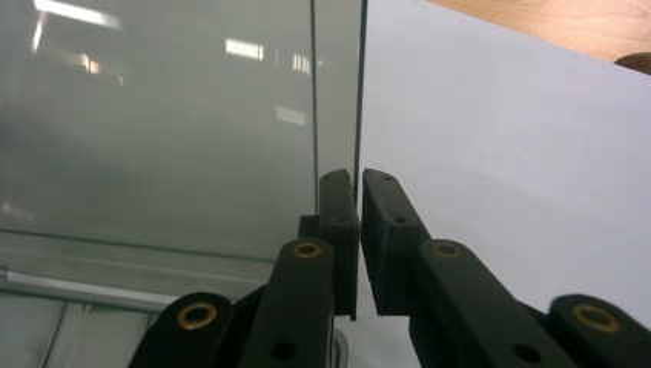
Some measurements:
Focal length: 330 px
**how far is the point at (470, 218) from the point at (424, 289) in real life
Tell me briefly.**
About 11.2cm.

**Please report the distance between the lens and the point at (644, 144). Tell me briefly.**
Close to 16.6cm.

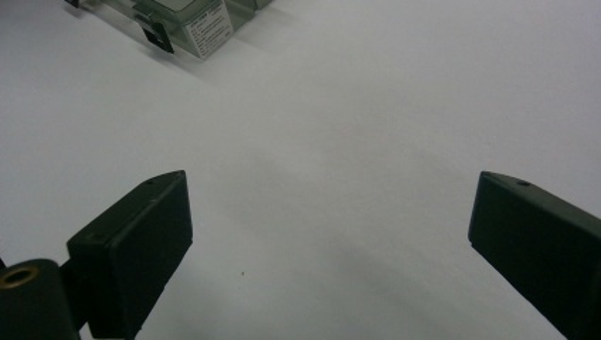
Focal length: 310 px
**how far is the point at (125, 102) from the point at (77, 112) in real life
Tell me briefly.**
About 3.7cm.

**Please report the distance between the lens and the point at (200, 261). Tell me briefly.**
Close to 16.5cm.

